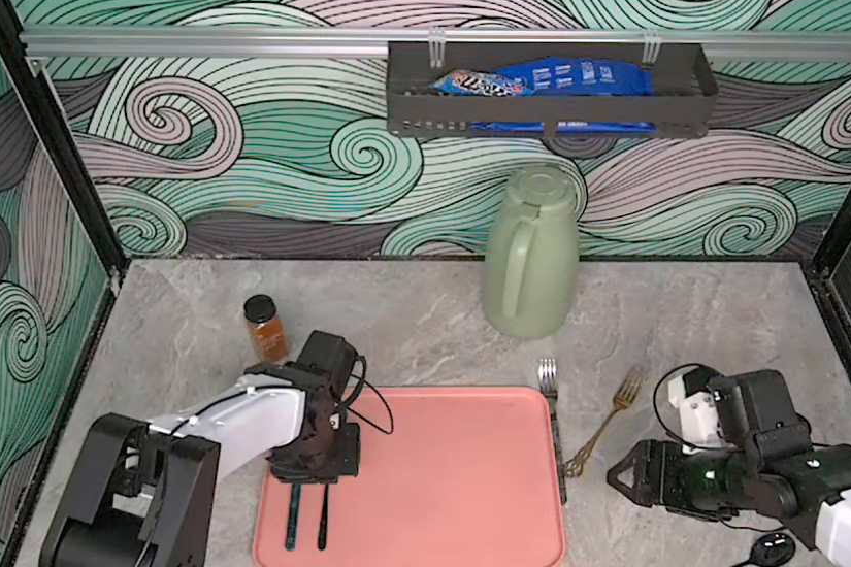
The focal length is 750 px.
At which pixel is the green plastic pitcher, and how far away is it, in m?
(529, 284), 1.028 m
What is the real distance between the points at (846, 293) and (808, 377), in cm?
24.2
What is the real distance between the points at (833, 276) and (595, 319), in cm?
45.2
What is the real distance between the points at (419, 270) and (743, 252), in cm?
55.5
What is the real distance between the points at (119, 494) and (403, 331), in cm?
62.8
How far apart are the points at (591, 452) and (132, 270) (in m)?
0.786
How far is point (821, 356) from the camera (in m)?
1.118
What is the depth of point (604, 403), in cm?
106.6
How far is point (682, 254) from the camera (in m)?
1.278
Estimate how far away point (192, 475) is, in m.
0.509
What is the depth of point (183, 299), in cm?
118.5
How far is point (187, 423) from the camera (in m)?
0.559
